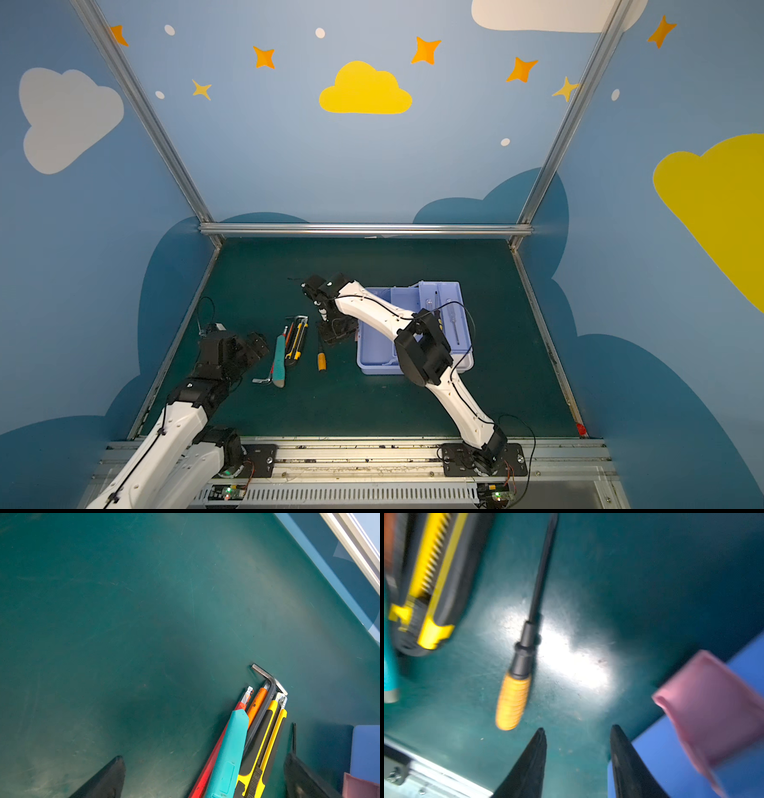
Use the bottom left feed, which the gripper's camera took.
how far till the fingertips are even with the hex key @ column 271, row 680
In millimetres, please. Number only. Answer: 128
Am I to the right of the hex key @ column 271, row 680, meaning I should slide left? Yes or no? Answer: No.
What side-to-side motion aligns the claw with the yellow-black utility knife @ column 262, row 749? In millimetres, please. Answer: right by 70
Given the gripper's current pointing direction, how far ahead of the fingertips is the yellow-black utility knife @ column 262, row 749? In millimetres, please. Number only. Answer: 62
